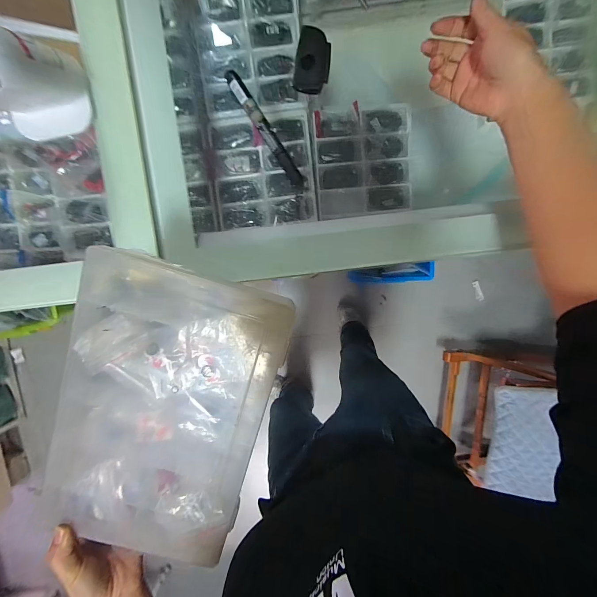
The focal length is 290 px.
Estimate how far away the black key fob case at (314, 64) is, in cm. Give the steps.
Edges: (317, 27), (308, 94)
Actual size across the view: about 7.6 cm
Size in pixels = sqrt((317 - 308)^2 + (94 - 27)^2) = 68 px
Distance from the camera = focal length * actual size / size in pixels = 290 * 7.6 / 68 = 32.4 cm
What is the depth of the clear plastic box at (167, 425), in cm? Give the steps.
Edges: (194, 273), (123, 547)
Actual size across the view: about 25.2 cm
Size in pixels = sqrt((194 - 123)^2 + (547 - 273)^2) = 283 px
Distance from the camera = focal length * actual size / size in pixels = 290 * 25.2 / 283 = 25.8 cm
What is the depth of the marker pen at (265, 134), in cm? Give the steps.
Edges: (226, 71), (302, 189)
Actual size across the view: about 16.1 cm
Size in pixels = sqrt((302 - 226)^2 + (189 - 71)^2) = 140 px
Distance from the camera = focal length * actual size / size in pixels = 290 * 16.1 / 140 = 33.4 cm
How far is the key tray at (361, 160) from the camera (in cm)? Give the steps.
Edges: (355, 100), (355, 216)
Actual size across the view: about 21.4 cm
Size in pixels = 216 - 100 = 116 px
Distance from the camera = focal length * actual size / size in pixels = 290 * 21.4 / 116 = 53.5 cm
